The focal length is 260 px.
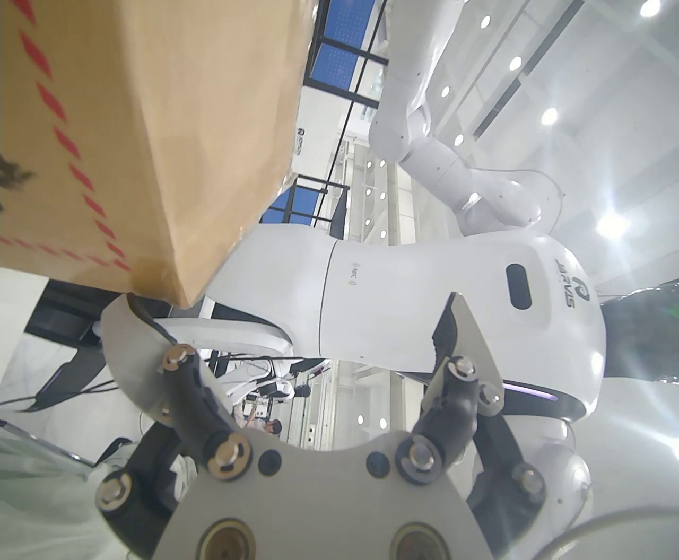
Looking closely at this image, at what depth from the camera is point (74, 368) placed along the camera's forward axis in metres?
0.521

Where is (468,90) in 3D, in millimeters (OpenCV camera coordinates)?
(2600, -3487, 4360)

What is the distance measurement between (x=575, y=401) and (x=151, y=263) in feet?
1.514

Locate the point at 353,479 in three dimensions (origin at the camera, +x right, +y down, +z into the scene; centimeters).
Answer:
(0.7, 4.4, 5.5)

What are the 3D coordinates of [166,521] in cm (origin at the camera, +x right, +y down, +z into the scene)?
(-4.1, 6.2, 6.1)

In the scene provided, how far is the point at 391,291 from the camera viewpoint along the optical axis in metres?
0.373

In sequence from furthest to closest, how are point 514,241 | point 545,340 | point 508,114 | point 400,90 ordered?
point 508,114 → point 400,90 → point 514,241 → point 545,340

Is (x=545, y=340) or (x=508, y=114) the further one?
(x=508, y=114)

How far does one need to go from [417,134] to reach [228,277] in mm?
458

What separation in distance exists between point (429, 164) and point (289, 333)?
0.437 meters

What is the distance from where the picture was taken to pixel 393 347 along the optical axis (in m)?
0.374

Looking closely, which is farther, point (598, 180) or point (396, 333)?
point (598, 180)

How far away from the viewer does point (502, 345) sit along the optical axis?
312 millimetres

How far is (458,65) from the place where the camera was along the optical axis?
14.661ft

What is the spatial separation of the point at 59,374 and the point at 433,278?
736 millimetres

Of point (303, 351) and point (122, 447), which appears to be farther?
point (122, 447)

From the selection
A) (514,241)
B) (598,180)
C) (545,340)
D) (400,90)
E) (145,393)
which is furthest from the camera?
(598,180)

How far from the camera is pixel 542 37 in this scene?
9.957 ft

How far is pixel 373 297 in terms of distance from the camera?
373mm

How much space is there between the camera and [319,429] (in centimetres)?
451.0

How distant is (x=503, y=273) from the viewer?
1.145 ft

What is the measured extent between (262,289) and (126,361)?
29.8 cm

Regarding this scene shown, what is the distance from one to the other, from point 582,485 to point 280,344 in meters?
0.434
